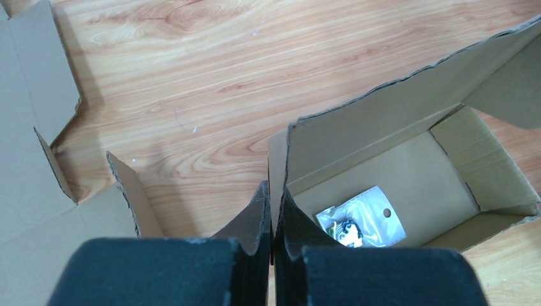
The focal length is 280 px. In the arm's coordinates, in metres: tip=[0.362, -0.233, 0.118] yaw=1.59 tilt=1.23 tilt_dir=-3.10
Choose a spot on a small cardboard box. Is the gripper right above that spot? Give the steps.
Small cardboard box: at (446, 190)
Spot straight below the gripper: (276, 213)
Gap right in the picture ≈ 0.153 m
Gap up in the picture ≈ 0.020 m
Picture right, in the arm's axes = (cos(yaw), sin(yaw)) = (cos(1.59), sin(1.59)) = (-0.019, 1.000)
Picture up, in the arm's axes = (-sin(yaw), cos(yaw)) = (-1.000, -0.019)
Move = gap right × picture right + gap up × picture up = 0.153 × (-0.019, 1.000) + 0.020 × (-1.000, -0.019) = (-0.023, 0.153) m
Target = tip + move = (0.362, -0.233) + (-0.023, 0.153) = (0.339, -0.080) m
Distance to move = √((-0.023)² + 0.153²) = 0.155 m
Lined up (within 0.02 m)? 0.155 ≥ 0.02, so no
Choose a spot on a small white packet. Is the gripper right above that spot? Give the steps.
Small white packet: at (361, 223)
Spot straight below the gripper: (276, 213)
Gap right in the picture ≈ 0.070 m
Gap up in the picture ≈ -0.010 m
Picture right, in the arm's axes = (cos(yaw), sin(yaw)) = (cos(1.59), sin(1.59)) = (-0.019, 1.000)
Picture up, in the arm's axes = (-sin(yaw), cos(yaw)) = (-1.000, -0.019)
Move = gap right × picture right + gap up × picture up = 0.070 × (-0.019, 1.000) + (-0.010) × (-1.000, -0.019) = (0.009, 0.070) m
Target = tip + move = (0.362, -0.233) + (0.009, 0.070) = (0.371, -0.163) m
Distance to move = √(0.009² + 0.070²) = 0.071 m
Lined up (within 0.02 m)? 0.071 ≥ 0.02, so no
